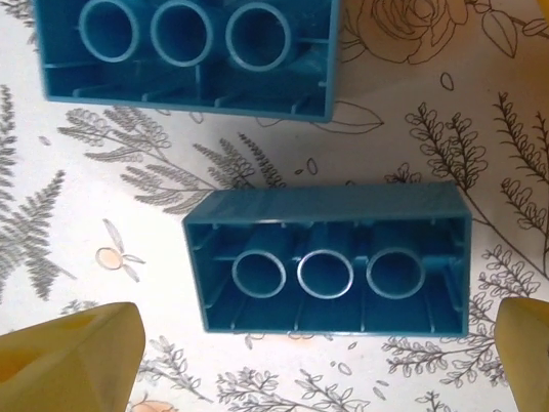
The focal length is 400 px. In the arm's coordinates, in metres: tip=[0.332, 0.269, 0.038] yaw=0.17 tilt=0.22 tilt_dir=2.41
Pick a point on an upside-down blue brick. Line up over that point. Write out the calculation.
Upside-down blue brick: pixel (326, 260)
Where the gripper would land: (320, 315)
Offset right in the picture ~ 0.001 m
Offset up in the picture ~ 0.012 m
Picture right, in the arm's axes = (cos(yaw), sin(yaw)) = (cos(0.17), sin(0.17)) = (0.986, 0.169)
Picture up, in the arm's axes = (-sin(yaw), cos(yaw)) = (-0.169, 0.986)
Move = offset right * picture right + offset up * picture up = 0.001 * (0.986, 0.169) + 0.012 * (-0.169, 0.986) = (-0.001, 0.012) m
New position = tip + move = (0.332, 0.269) + (-0.001, 0.012) = (0.331, 0.281) m
Length of the move = sqrt((-0.001)**2 + 0.012**2) = 0.012 m
Already lined up (within 0.02 m)? 0.012 < 0.02, so yes
